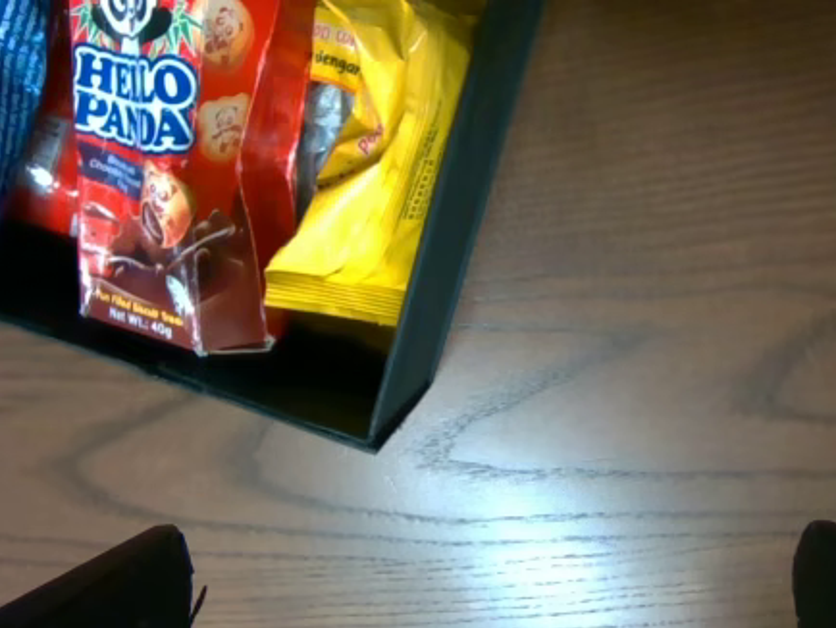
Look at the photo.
> Must the jaws be moved left so they line up with the yellow packet at (393, 45)?
Yes
> Sideways and up-down adjustment to point the claw at the orange-red snack packet at (191, 66)? I need it in centimeters.
Left 8.4 cm / up 7.0 cm
> Before grasping, in my camera's picture, do I need to go up or down to point straight at the yellow packet at (393, 45)?
Up
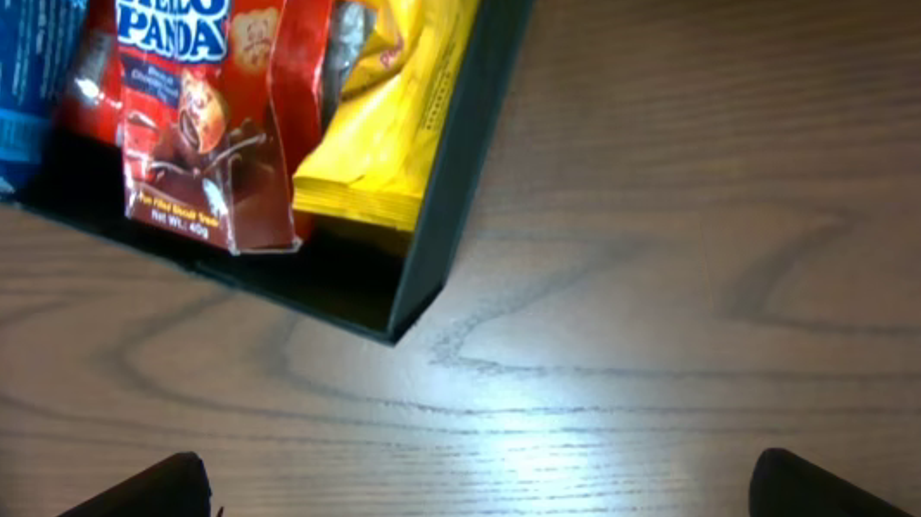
> Must the jaws be moved left so they line up with the blue packet at (2, 25)?
Yes
> Sideways and up-down adjustment to point the claw at the yellow packet at (363, 177)? I need it in centimeters.
Left 3.7 cm / up 2.7 cm
> Before grasping, in my camera's picture, do I need to go up or down to point straight at the blue packet at (2, 25)?
Up
